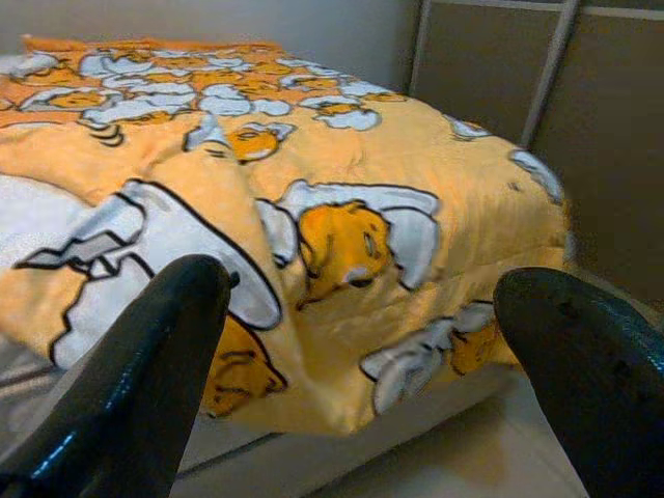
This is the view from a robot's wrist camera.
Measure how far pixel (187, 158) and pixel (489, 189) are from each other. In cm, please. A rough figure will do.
42cm
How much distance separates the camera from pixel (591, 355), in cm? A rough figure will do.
7cm
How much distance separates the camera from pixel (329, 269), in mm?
470mm
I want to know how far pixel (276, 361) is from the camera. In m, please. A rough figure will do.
0.42m
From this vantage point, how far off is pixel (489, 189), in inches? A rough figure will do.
24in
